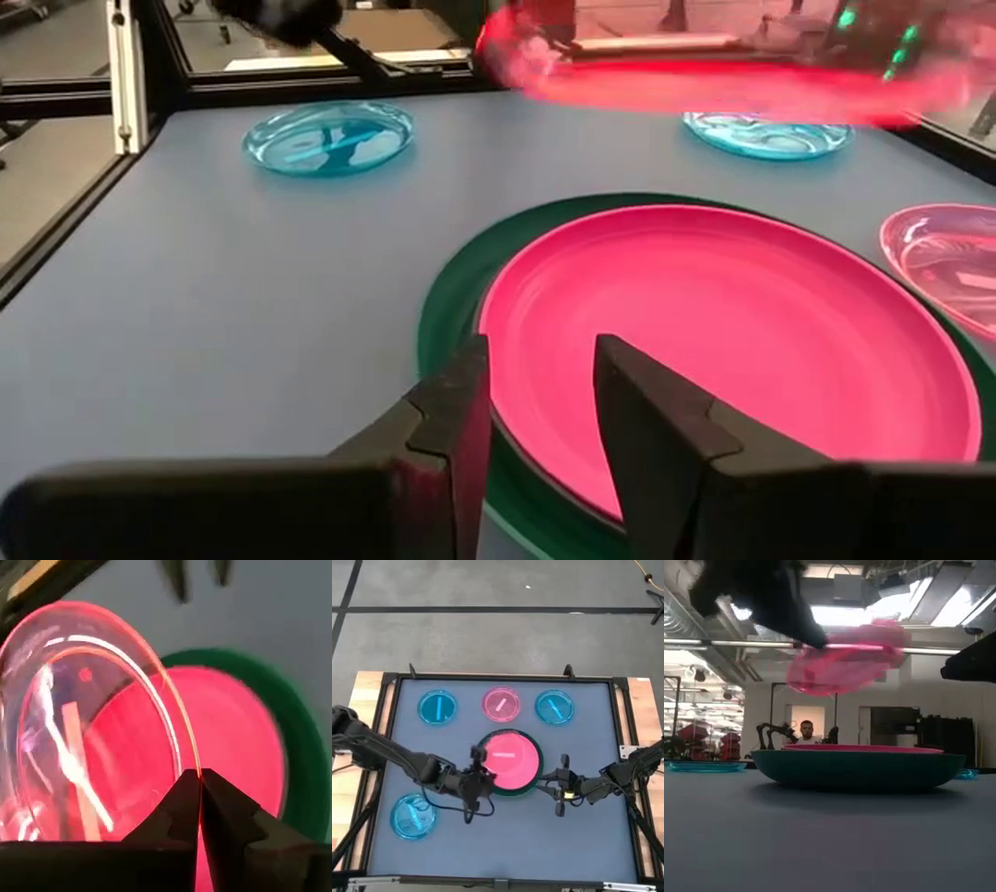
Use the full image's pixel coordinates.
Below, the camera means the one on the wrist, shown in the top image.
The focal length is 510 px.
To line the gripper up with the big green plate at pixel (451,288), it needs to move 4cm to the left.
